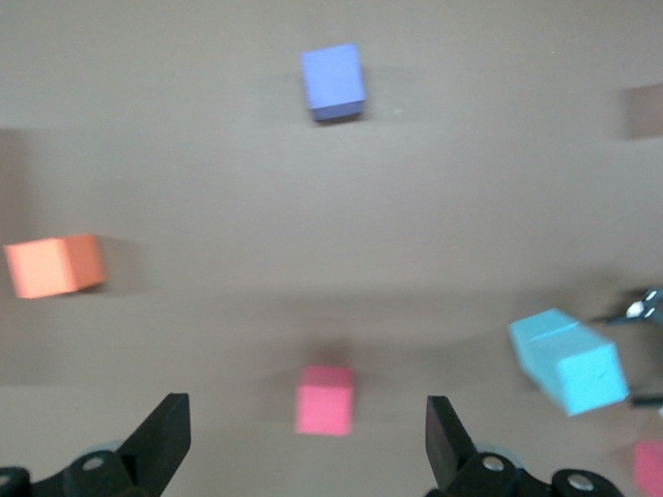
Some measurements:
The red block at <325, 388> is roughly 6.4 centimetres across.
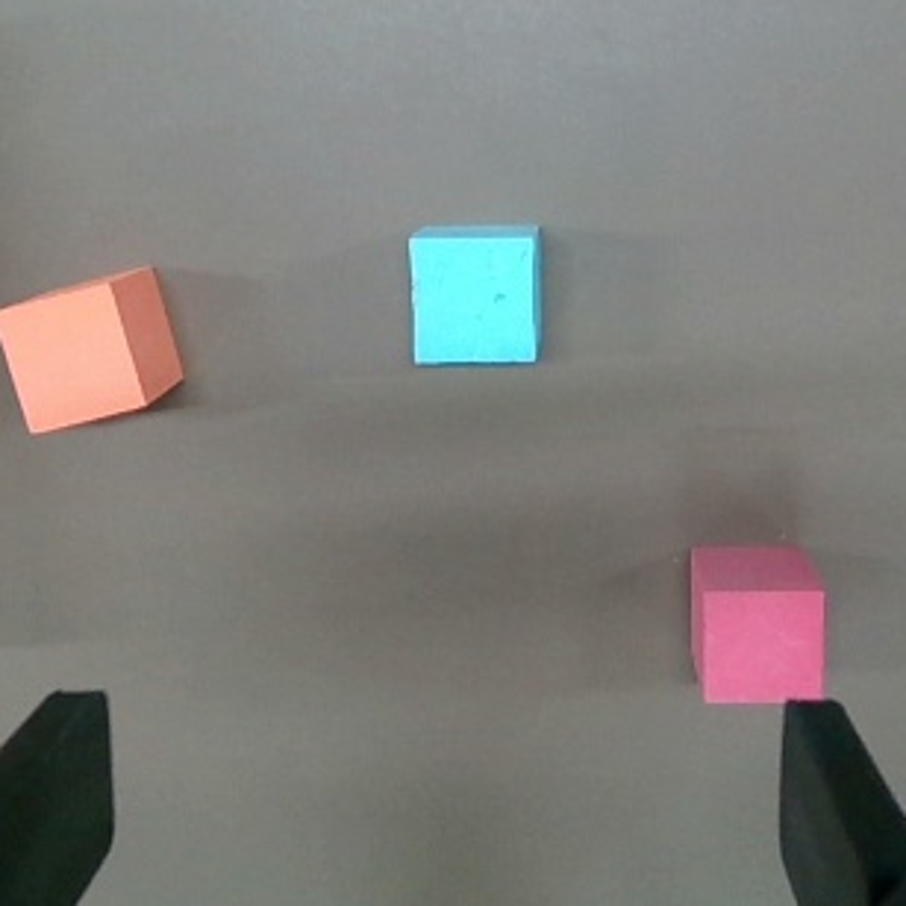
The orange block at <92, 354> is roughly 7.6 centimetres across.
